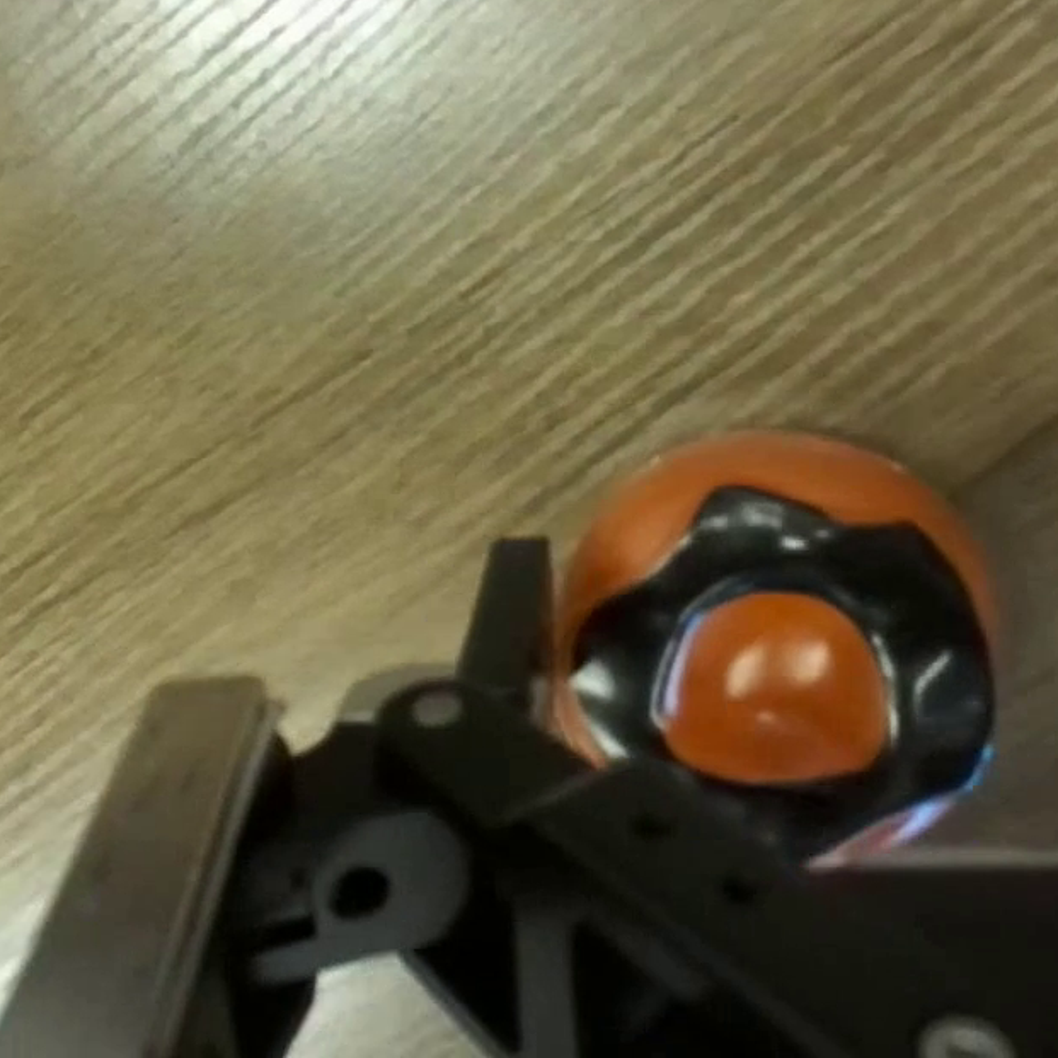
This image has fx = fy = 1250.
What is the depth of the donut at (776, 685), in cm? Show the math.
Actual span: about 5.5 cm
Edges: (582, 534), (992, 728)
Span in the image = sqrt((992 - 582)^2 + (728 - 534)^2) = 454 px
Distance from the camera = focal length * actual span / span in the image = 1250 * 5.5 / 454 = 15.1 cm
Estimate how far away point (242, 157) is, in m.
0.185
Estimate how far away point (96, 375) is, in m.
0.198
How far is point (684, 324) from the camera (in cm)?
18.2
